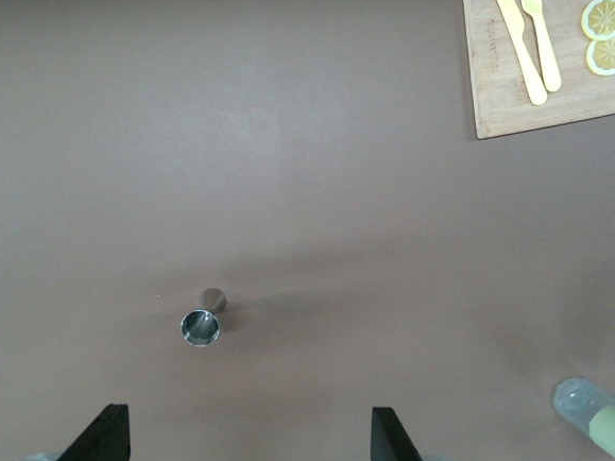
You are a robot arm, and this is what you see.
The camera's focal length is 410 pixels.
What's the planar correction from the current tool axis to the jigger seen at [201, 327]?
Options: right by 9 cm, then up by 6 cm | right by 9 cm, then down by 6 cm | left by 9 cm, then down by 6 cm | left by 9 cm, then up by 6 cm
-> left by 9 cm, then down by 6 cm
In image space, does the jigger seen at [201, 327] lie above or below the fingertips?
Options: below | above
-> above
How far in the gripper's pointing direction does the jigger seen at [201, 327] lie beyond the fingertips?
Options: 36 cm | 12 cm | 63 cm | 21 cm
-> 36 cm
